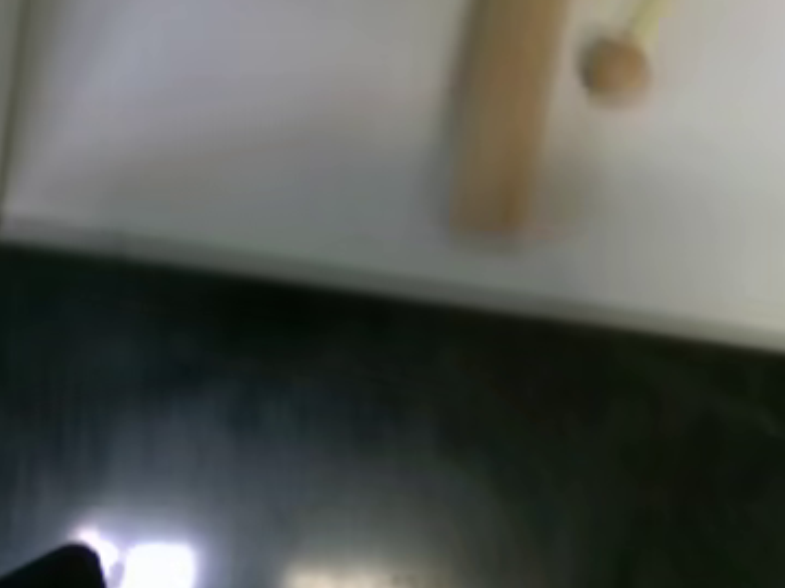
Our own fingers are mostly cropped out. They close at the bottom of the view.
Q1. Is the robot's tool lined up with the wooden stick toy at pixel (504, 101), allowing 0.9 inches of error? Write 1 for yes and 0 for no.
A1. 0

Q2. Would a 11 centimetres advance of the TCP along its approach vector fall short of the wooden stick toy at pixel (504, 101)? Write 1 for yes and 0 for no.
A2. 0

